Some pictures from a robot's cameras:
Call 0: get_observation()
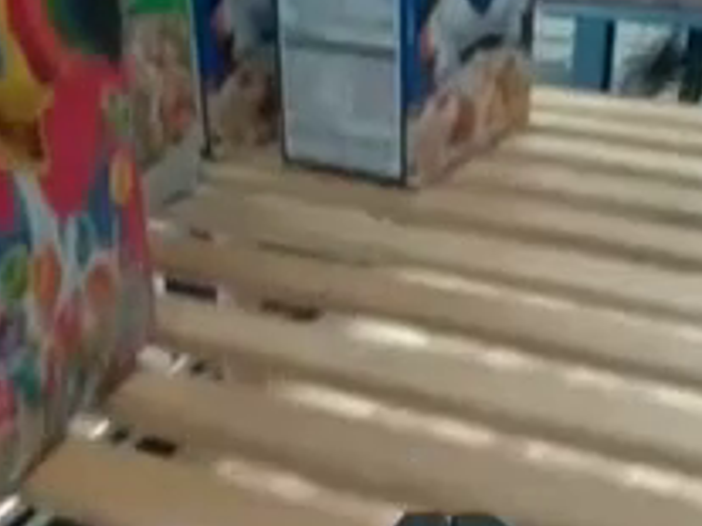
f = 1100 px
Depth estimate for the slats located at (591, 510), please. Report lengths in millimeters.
161 mm.
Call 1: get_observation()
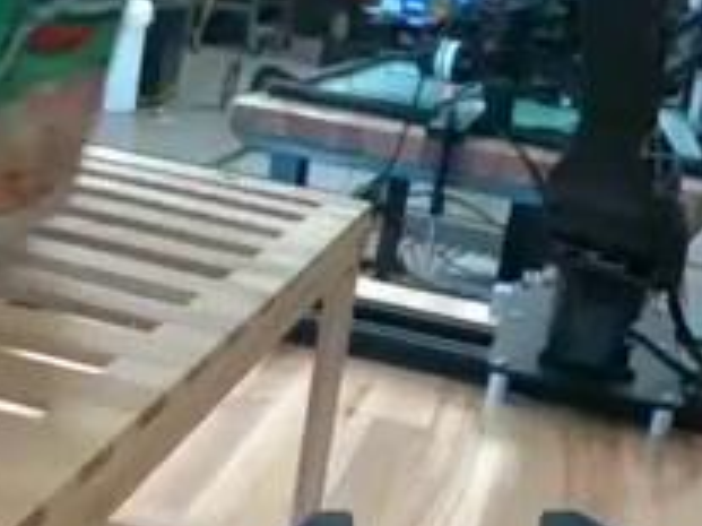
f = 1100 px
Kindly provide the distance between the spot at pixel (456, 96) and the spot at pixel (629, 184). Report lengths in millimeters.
1153 mm.
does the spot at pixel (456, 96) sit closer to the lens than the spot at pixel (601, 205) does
No.
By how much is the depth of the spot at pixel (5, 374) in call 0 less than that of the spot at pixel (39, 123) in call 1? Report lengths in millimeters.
145 mm.
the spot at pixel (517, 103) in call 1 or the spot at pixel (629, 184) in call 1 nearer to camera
The spot at pixel (629, 184) in call 1.
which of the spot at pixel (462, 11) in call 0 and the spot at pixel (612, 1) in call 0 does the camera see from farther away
The spot at pixel (612, 1) in call 0.
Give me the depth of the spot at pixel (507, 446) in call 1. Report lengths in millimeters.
640 mm.
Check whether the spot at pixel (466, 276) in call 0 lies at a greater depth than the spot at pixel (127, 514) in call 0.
Yes.
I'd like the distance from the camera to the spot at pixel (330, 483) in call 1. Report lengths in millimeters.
564 mm.
